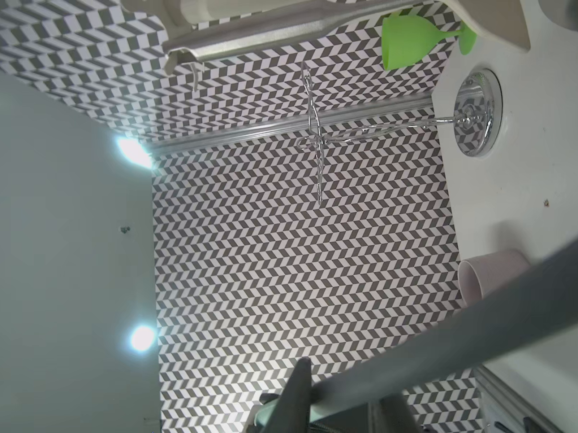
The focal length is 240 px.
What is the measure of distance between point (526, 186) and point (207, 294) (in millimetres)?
809

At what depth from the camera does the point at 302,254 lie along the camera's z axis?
0.721m

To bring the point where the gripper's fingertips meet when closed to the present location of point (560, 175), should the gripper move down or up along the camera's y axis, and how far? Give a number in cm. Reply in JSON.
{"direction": "up", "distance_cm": 10.3}

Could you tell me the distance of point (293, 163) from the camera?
2.474 ft

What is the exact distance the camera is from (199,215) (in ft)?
2.680

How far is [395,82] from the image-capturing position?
2.115ft

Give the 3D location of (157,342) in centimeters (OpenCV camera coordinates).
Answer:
(-40.4, 37.4, 82.2)

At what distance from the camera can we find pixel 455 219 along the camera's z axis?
1.908ft

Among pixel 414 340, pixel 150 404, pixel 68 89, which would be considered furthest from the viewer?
pixel 150 404

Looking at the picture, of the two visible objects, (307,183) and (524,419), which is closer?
(524,419)

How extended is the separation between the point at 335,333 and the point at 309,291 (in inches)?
5.21

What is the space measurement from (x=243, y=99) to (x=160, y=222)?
0.454m

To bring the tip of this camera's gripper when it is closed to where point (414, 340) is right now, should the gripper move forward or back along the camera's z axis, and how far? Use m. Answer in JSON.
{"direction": "back", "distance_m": 0.037}

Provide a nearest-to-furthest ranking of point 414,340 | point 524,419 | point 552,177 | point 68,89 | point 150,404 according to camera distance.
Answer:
point 414,340 → point 552,177 → point 524,419 → point 68,89 → point 150,404

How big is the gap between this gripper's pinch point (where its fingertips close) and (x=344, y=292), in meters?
0.626

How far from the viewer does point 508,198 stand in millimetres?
359

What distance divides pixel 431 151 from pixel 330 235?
0.369 metres

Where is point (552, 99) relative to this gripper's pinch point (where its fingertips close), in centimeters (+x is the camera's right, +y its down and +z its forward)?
(31.5, -19.3, 16.8)

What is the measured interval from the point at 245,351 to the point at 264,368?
0.239 feet

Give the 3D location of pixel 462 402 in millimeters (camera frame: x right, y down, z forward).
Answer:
(475, 476, 581)

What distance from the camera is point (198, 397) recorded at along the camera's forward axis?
0.087 meters

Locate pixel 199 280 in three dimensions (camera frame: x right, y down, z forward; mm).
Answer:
(-269, 187, 797)

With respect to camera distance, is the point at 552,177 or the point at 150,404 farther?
the point at 150,404

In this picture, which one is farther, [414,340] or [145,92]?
[145,92]

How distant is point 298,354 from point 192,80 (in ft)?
2.391

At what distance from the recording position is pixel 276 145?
2.542ft

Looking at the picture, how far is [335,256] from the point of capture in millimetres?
697
